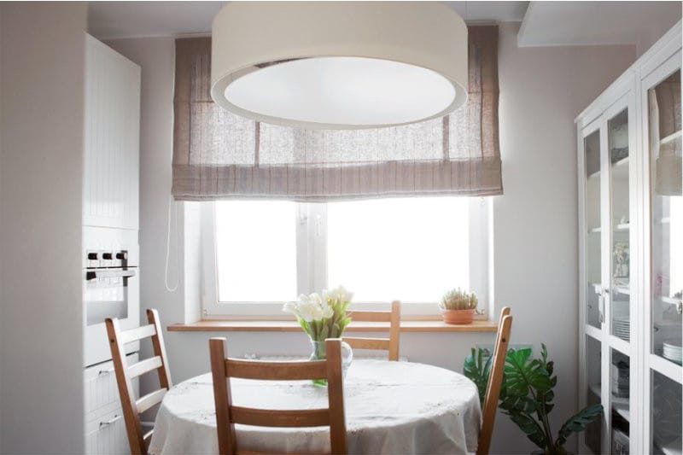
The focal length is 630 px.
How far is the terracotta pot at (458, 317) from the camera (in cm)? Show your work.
Opposite edges: (443, 317), (474, 317)
True size: about 17.1 cm
Size in pixels = 474 - 443 = 31 px
Depth = focal length * true size / size in pixels = 630 * 17.1 / 31 = 347.5 cm
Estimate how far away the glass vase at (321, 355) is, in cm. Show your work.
Opposite edges: (323, 341), (323, 387)
True size: about 17.2 cm
Size in pixels = 387 - 341 = 46 px
Depth = focal length * true size / size in pixels = 630 * 17.2 / 46 = 235.6 cm
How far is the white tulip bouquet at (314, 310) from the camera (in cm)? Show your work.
Opposite edges: (283, 308), (349, 308)
True size: about 24.5 cm
Size in pixels = 349 - 283 = 66 px
Depth = focal length * true size / size in pixels = 630 * 24.5 / 66 = 233.9 cm
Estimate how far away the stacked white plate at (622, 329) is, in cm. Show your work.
Opposite edges: (625, 318), (625, 340)
True size: about 9.6 cm
Size in pixels = 340 - 318 = 22 px
Depth = focal length * true size / size in pixels = 630 * 9.6 / 22 = 274.9 cm
